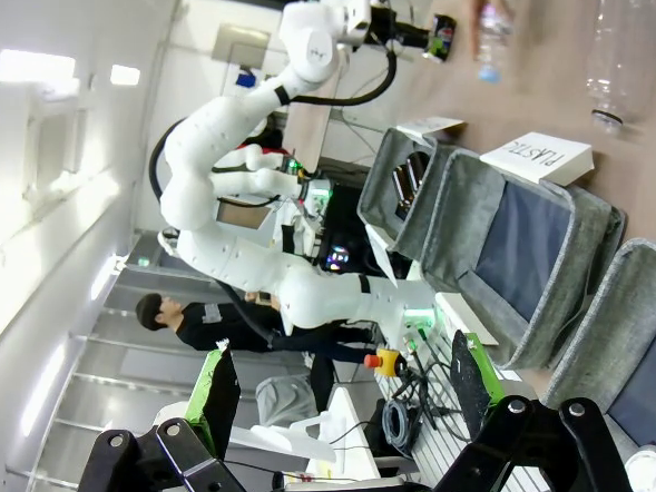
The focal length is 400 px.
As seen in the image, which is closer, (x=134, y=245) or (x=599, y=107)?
(x=599, y=107)

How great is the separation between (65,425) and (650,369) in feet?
10.736

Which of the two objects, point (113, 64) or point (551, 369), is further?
point (113, 64)

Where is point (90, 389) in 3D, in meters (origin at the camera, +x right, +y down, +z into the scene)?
(-1.954, 1.167, 2.805)

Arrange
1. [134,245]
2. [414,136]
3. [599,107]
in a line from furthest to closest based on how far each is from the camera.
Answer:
[134,245]
[414,136]
[599,107]

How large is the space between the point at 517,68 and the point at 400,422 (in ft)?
2.874

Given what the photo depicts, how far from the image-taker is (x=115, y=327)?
142.69 inches

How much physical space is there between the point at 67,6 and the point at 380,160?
2.582m

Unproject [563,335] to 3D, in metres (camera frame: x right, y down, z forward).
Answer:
(0.280, 0.105, 0.420)

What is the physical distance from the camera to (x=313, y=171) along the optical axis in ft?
6.540

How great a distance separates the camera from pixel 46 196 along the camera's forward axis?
7.789 feet

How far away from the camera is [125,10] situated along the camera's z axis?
3060mm

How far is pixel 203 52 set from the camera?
15.927ft

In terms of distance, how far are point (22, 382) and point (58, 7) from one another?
251.7 cm

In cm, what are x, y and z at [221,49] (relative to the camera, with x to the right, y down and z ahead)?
(-142.1, -263.2, 488.0)

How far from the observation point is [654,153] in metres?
0.344

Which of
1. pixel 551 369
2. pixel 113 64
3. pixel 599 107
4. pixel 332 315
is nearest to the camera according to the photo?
pixel 599 107

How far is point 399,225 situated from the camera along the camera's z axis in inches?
35.94

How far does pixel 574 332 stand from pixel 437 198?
11.87 inches

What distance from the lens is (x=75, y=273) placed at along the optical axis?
3195 millimetres

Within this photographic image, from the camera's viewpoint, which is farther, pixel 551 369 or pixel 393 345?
pixel 393 345

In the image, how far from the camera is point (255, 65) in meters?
5.019

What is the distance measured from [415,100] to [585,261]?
0.698 meters
